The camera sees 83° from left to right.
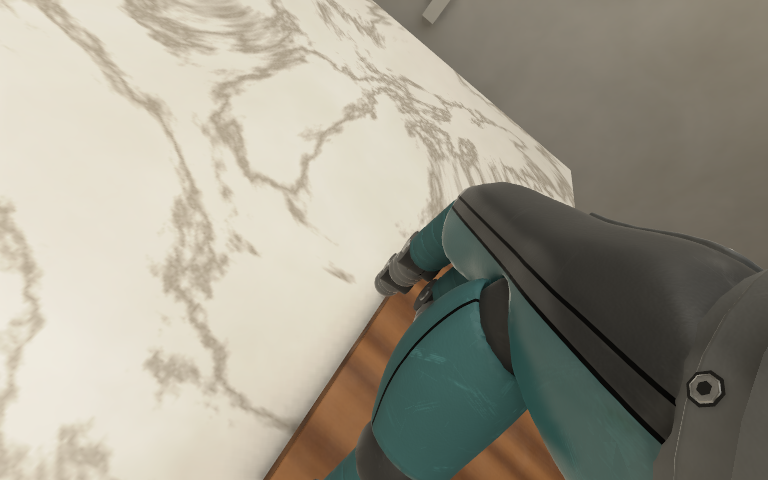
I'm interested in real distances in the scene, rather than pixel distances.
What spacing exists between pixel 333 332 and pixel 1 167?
0.257m

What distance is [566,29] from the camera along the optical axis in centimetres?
150.7

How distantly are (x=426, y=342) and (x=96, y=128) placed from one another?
362 millimetres

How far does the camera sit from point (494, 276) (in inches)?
3.84

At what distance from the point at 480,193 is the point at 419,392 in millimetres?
59

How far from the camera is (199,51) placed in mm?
463

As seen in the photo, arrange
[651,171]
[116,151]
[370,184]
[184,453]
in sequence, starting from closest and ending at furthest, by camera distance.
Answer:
[184,453], [116,151], [370,184], [651,171]

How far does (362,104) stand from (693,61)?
144.7 cm

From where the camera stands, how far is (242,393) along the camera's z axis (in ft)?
0.975

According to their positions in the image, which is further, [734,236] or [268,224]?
[734,236]

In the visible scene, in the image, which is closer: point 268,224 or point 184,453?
point 184,453

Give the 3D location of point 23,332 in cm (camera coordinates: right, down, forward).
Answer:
(-20.4, 5.2, 24.8)

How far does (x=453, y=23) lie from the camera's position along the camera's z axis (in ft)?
5.209

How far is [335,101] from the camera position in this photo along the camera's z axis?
1.830 ft

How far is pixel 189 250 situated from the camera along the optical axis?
0.332 meters

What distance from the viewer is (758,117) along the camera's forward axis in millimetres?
1525

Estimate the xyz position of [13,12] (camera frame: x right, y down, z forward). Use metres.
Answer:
(-0.305, -0.187, 0.359)

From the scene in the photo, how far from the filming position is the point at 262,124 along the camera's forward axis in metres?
0.456

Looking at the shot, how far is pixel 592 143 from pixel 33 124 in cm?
180.6

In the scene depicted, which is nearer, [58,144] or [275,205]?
[58,144]

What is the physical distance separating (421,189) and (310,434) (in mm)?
346

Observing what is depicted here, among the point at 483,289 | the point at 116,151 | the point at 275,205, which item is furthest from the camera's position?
the point at 275,205

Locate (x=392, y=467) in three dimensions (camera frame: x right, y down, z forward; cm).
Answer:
(0.2, 5.2, 9.9)
